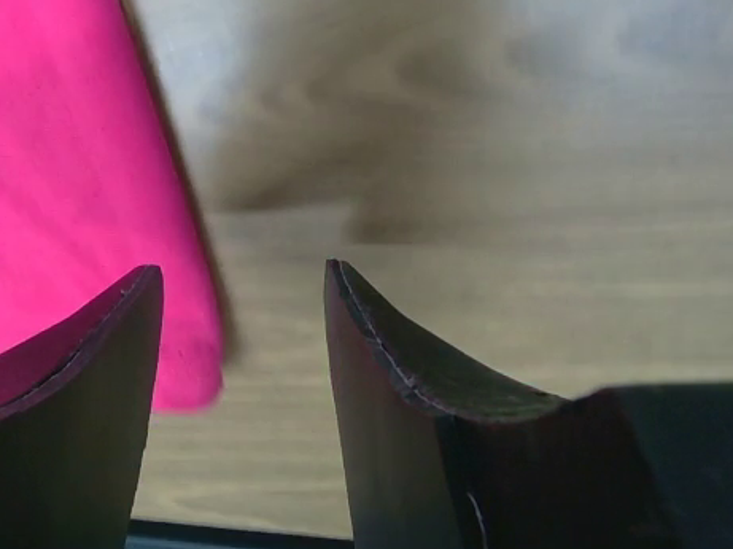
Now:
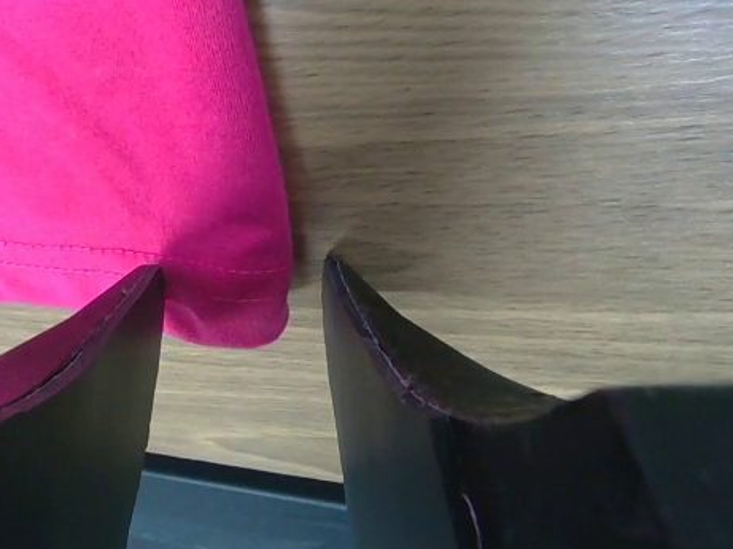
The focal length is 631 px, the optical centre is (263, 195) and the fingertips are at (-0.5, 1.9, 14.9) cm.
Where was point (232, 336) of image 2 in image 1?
[179, 401]
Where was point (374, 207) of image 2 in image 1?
[282, 302]
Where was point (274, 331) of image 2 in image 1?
[213, 398]
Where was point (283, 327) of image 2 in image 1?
[220, 394]
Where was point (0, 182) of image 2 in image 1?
out of view
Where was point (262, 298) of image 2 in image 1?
[201, 368]
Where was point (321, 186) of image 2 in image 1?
[240, 288]
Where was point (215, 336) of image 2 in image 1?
[164, 400]
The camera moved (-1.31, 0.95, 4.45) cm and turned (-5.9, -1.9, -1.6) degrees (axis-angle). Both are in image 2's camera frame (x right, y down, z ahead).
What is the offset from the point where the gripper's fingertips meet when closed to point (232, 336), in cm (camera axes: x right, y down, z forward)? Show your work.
In image 1: (179, 401)
Lens distortion: small
With the camera's turn undone = (179, 401) rotated by (5.9, 1.9, 1.6) degrees = (198, 329)
Disparity in x = 198 − 232 = -34 px
Pixels from centre = 198 − 263 = -65 px
Depth = (focal length × move right − pixels from centre × move ahead) ÷ disparity = (631 × (-1.31) − (-65) × 4.45) ÷ (-34) = (-826.61 − (-289.25)) ÷ (-34) = -537.36 ÷ (-34) = 15.8 cm
Right of the camera = (x − centre x) × depth ÷ focal length = (232 − 263) × 15.8 ÷ 631 = -0.8 cm
Down from the camera = (y − centre y) × depth ÷ focal length = (336 − 195) × 15.8 ÷ 631 = 3.5 cm
From the fingertips = (right, down, depth) − fingertips = (-0.8, 3.5, 15.8) − (-0.5, 1.9, 14.9) = (-0.3, 1.6, 0.9) cm
Would the fingertips close on that exact spot? maybe
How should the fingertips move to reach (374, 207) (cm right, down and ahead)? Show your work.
In image 1: (282, 302)
Lens distortion: small
With the camera's turn undone = (282, 302) rotated by (5.9, 1.9, 1.6) degrees = (301, 237)
Disparity in x = 301 − 374 = -73 px
Pixels from centre = 301 − 263 = 38 px
Depth = (focal length × move right − pixels from centre × move ahead) ÷ disparity = (631 × (-1.31) − 38 × 4.45) ÷ (-73) = (-826.61 − 169.1) ÷ (-73) = -995.71 ÷ (-73) = 13.6 cm
Right of the camera = (x − centre x) × depth ÷ focal length = (374 − 263) × 13.6 ÷ 631 = 2.4 cm
Down from the camera = (y − centre y) × depth ÷ focal length = (207 − 195) × 13.6 ÷ 631 = 0.3 cm
From the fingertips = (right, down, depth) − fingertips = (2.4, 0.3, 13.6) − (-0.5, 1.9, 14.9) = (2.9, -1.6, -1.3) cm
Would the fingertips close on that exact spot? no
